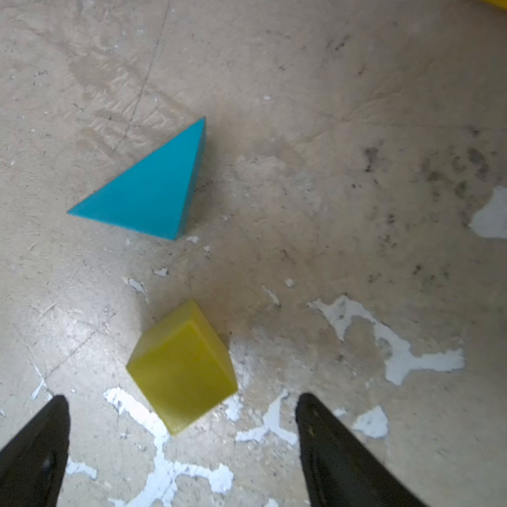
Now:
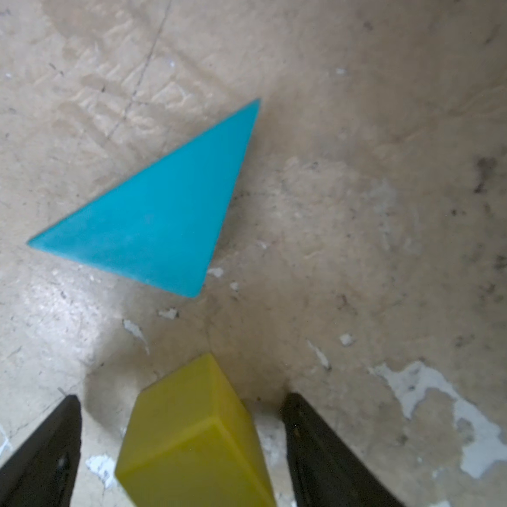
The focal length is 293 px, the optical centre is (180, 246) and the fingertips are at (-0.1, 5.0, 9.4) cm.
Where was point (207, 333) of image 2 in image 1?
[190, 284]
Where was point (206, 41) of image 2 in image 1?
[177, 83]
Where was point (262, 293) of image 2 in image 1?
[226, 252]
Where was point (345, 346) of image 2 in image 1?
[290, 287]
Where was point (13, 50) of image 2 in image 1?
[49, 96]
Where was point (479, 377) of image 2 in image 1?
[389, 305]
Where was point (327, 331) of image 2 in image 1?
[276, 277]
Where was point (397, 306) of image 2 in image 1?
[323, 255]
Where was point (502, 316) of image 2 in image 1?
[398, 257]
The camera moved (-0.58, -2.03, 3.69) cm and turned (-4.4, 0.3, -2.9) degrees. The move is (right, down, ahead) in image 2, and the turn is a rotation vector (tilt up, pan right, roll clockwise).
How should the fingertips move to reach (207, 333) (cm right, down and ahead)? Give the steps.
In image 1: (190, 284)
Lens distortion: small
With the camera's turn undone = (190, 284) rotated by (4.4, -0.3, 2.9) degrees = (187, 262)
Shift in y = 262 − 333 = -71 px
Pixels from centre = 262 − 246 = 16 px
Depth = (focal length × move down − pixels from centre × move ahead) ÷ shift = (293 × (-2.03) − 16 × 3.69) ÷ (-71) = (-594.79 − 59.04) ÷ (-71) = -653.83 ÷ (-71) = 9.2 cm
Right of the camera ≈ 0.8 cm
Down from the camera ≈ 2.5 cm
From the fingertips = (right, down, depth) − fingertips = (0.8, 2.5, 9.2) − (-0.1, 5.0, 9.4) = (0.9, -2.5, -0.2) cm
Between the fingers? no
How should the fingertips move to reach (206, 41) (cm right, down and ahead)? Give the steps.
In image 1: (177, 83)
Lens distortion: small, but non-square pixels can throw off triangulation
Estimated depth ≈ 8.2 cm
Right of the camera ≈ 0.7 cm
Down from the camera ≈ -5.4 cm
From the fingertips = (right, down, depth) − fingertips = (0.7, -5.4, 8.2) − (-0.1, 5.0, 9.4) = (0.8, -10.4, -1.2) cm
Between the fingers? no
